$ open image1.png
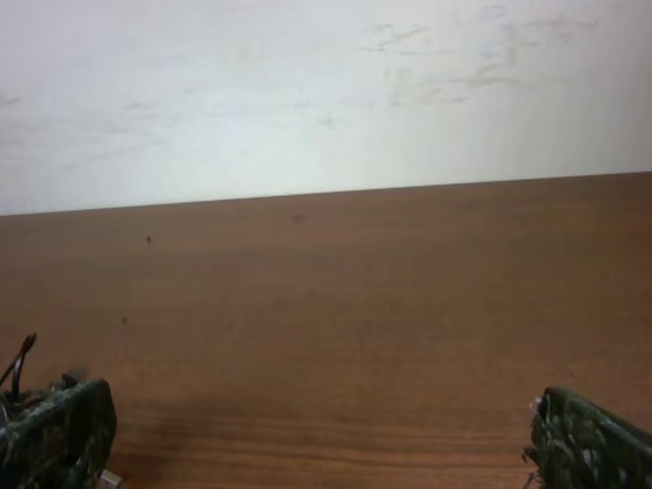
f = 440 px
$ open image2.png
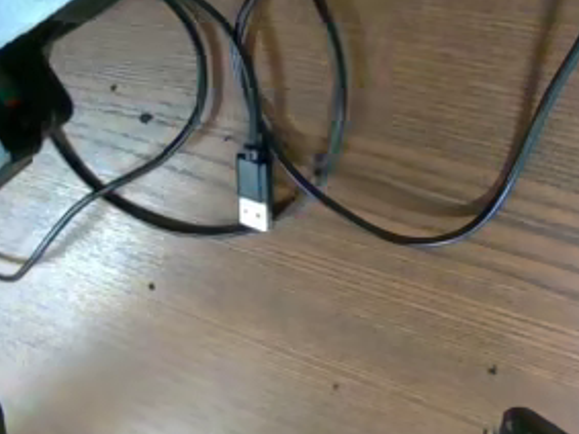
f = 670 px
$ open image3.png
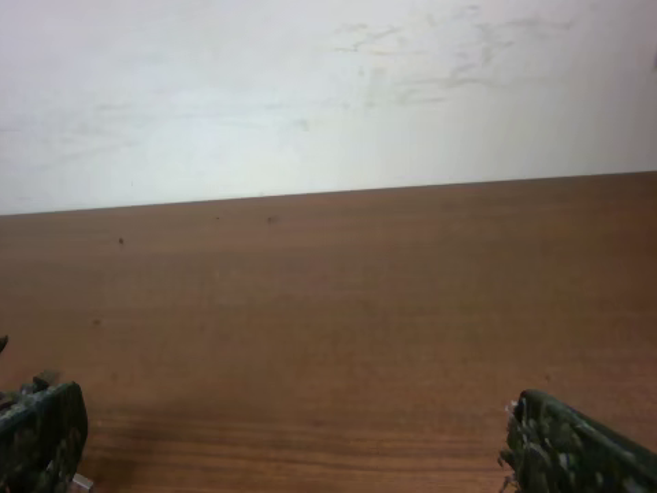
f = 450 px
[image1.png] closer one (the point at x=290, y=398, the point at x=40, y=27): The point at x=290, y=398.
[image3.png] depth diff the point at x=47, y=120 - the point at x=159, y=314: 19 centimetres.
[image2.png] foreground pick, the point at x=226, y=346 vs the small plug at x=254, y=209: The small plug at x=254, y=209.
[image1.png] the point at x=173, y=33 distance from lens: 55 centimetres.
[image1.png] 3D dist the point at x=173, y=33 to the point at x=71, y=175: 28 centimetres.
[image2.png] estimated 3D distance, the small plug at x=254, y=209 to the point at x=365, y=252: 5 centimetres.
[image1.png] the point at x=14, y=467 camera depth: 7 centimetres.
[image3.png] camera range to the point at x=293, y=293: 42 centimetres.
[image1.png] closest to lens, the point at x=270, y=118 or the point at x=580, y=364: The point at x=580, y=364.
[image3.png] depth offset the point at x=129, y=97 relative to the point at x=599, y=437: 51 centimetres.
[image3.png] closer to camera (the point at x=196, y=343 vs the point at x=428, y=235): The point at x=196, y=343.
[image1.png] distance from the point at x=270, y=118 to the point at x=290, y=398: 40 centimetres.
